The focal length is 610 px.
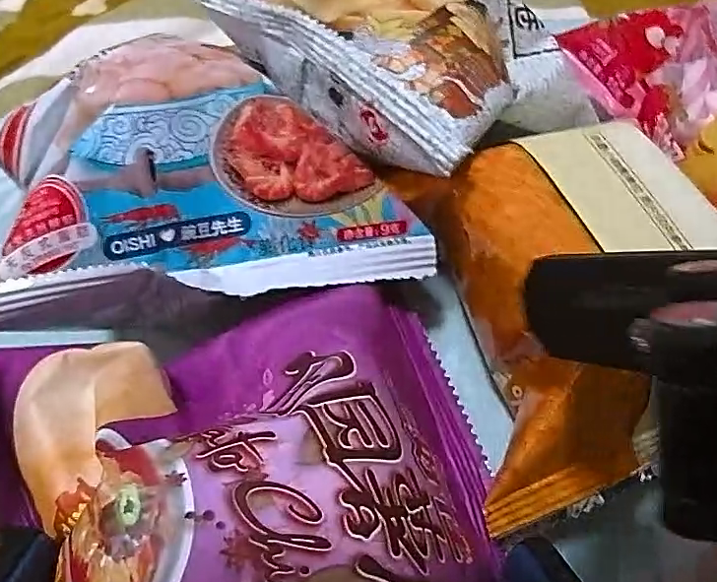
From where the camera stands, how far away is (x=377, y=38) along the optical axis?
0.15 metres

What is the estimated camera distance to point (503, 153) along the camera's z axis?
13.8 centimetres

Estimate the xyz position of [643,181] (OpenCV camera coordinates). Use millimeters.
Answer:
(68, -28, 132)

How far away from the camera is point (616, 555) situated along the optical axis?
0.438 ft

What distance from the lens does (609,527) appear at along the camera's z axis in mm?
137

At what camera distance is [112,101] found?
14.0 cm

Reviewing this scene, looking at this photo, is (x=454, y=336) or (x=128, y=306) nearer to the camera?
(x=128, y=306)

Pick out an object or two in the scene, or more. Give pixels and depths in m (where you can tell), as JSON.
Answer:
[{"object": "purple bag", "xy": [289, 560]}, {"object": "blue bag", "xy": [190, 186], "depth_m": 0.139}, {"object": "silver bag", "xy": [367, 58], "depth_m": 0.144}]

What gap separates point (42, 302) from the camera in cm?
12.5

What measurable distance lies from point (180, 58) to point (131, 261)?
60 mm

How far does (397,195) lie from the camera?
14.9 cm

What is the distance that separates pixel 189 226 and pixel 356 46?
61 millimetres

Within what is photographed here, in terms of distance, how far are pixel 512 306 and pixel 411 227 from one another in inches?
1.38

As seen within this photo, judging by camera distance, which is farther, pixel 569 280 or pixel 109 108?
pixel 109 108

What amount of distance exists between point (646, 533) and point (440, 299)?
86 mm

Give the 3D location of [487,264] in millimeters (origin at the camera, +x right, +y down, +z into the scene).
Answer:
(28, -6, 129)

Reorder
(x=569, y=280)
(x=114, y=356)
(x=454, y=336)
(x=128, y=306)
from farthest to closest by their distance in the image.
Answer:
(x=454, y=336) > (x=128, y=306) > (x=114, y=356) > (x=569, y=280)

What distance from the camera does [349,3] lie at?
15.3 centimetres
